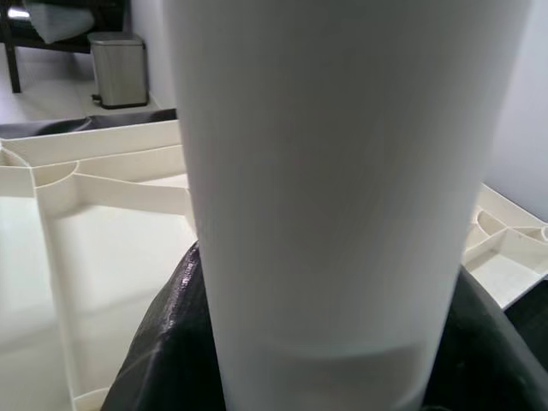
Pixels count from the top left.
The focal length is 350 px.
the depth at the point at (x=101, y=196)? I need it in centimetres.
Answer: 29.9 centimetres
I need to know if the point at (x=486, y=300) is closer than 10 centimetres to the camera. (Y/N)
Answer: Y
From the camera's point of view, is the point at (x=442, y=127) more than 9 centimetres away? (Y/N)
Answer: N
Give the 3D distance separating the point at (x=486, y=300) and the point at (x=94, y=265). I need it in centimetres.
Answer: 24.9 centimetres
